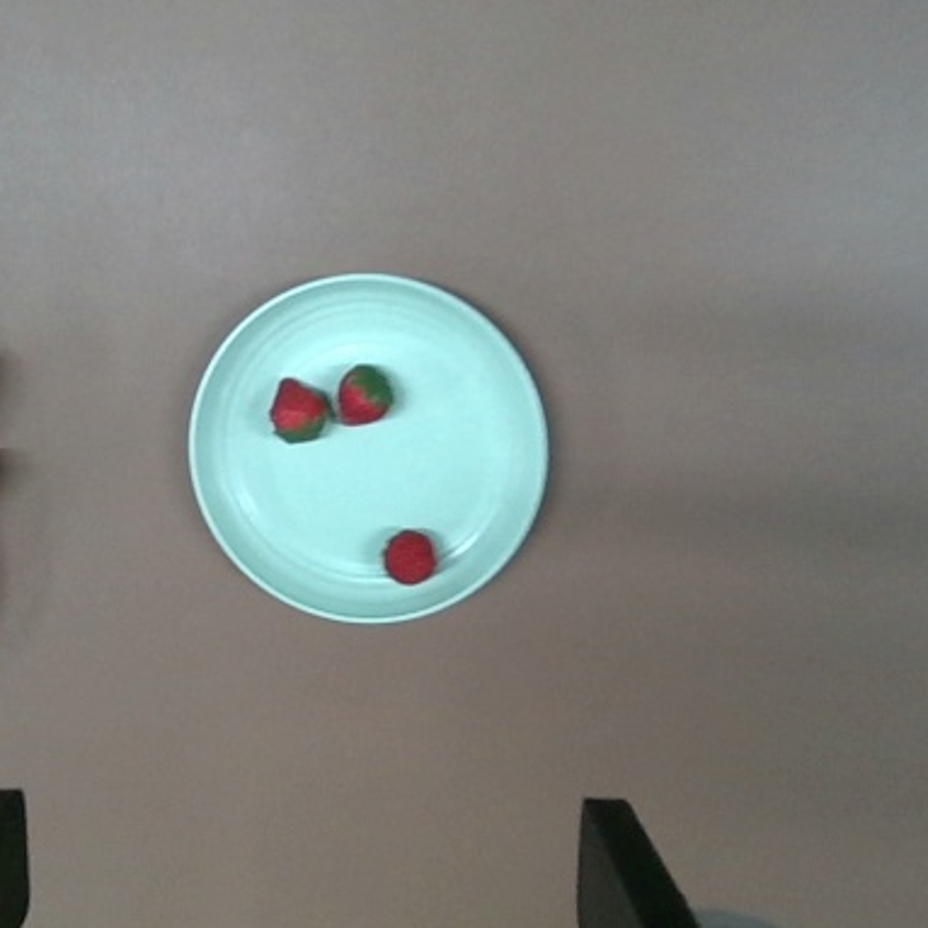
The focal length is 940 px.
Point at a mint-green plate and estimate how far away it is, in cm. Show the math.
Location: (304, 517)
Endpoints: (190, 448), (546, 448)
Size in pixels = 546 - 190 = 356 px
Physical size: about 19.9 cm
Distance from the camera = focal length * physical size / size in pixels = 940 * 19.9 / 356 = 52.5 cm
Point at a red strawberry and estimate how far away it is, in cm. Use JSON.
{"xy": [299, 413], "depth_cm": 51.5}
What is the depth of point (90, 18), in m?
0.50
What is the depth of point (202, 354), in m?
0.55
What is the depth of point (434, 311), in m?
0.51
